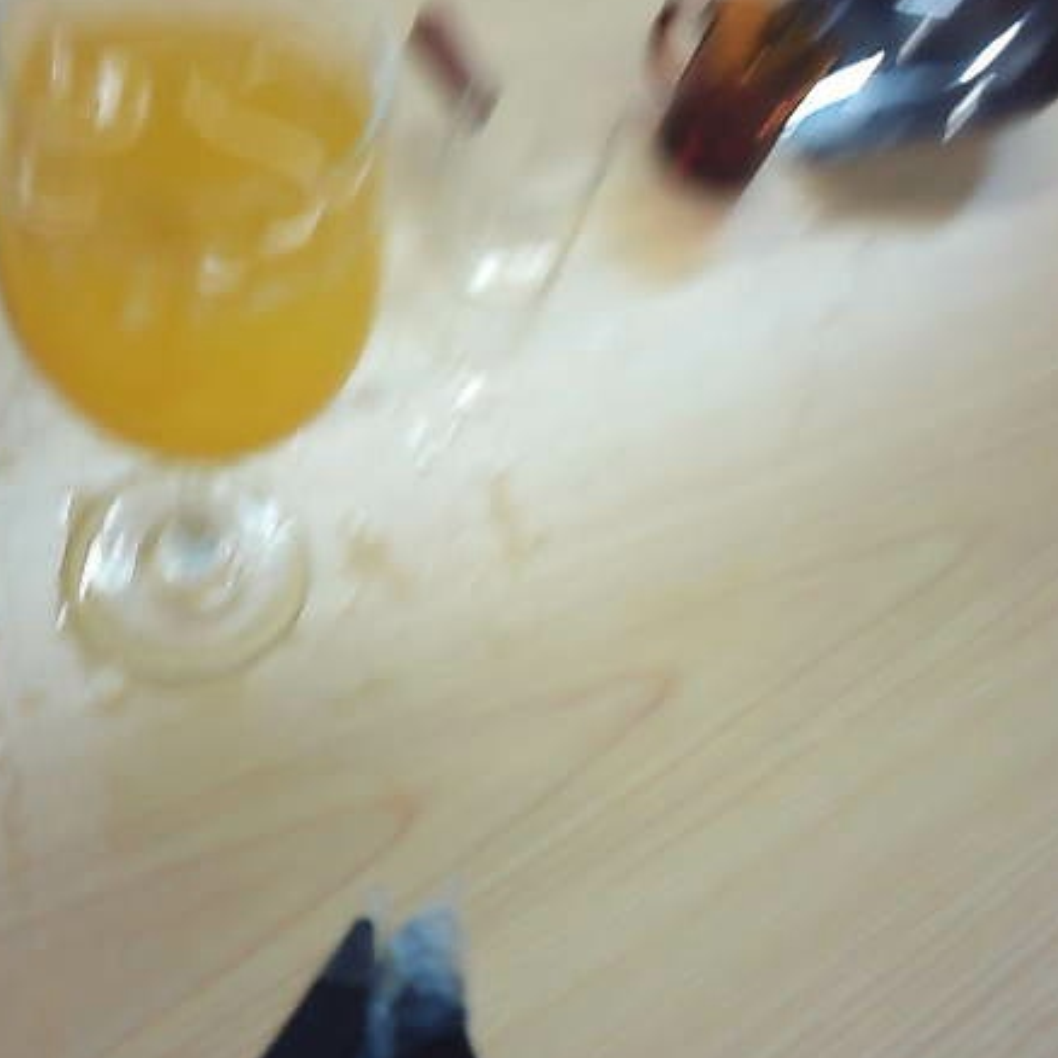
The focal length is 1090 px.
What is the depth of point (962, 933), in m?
0.367
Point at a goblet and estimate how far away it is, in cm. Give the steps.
Pixel: (182, 259)
Endpoints: (6, 305), (373, 314)
Size in the image = √((373 - 6)² + (314 - 305)²) = 367 px
Physical size ≈ 6.9 cm
Depth = focal length × physical size / size in the image = 1090 × 6.9 / 367 = 20.5 cm
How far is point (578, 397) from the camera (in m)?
0.428
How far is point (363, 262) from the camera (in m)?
0.215
